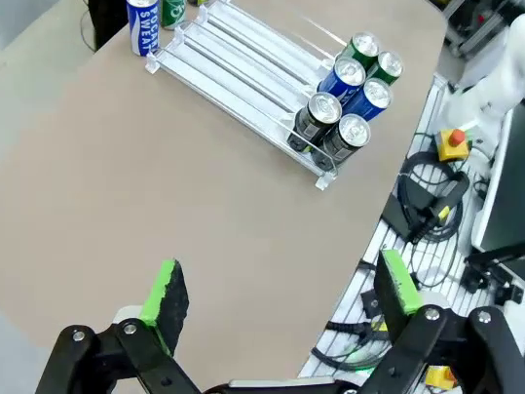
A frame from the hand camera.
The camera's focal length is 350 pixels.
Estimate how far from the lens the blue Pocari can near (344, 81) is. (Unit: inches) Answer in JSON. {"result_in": 19.9}
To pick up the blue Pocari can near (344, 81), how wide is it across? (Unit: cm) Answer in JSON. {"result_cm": 4.9}
